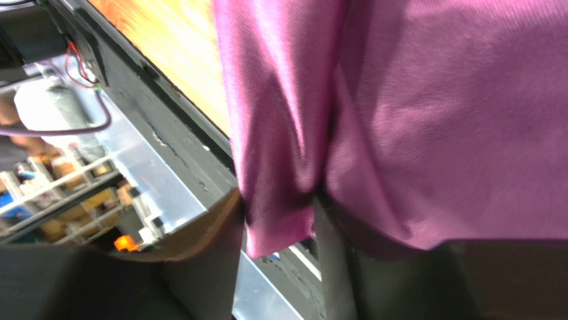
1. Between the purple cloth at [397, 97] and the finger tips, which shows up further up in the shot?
the purple cloth at [397, 97]
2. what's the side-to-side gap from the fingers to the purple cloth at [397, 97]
right 4.1cm
